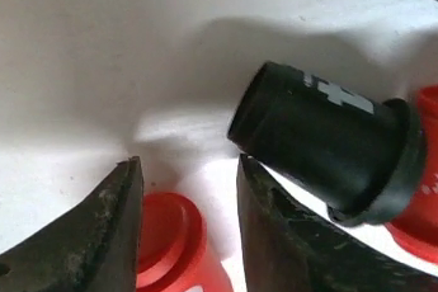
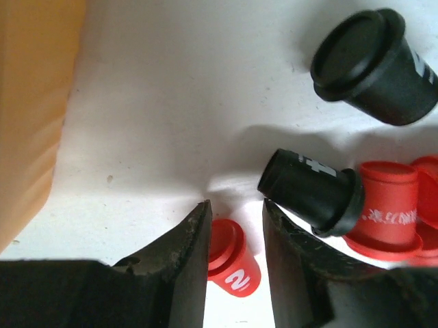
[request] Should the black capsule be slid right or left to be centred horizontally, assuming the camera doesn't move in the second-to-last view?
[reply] left
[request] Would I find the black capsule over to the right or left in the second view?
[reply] right
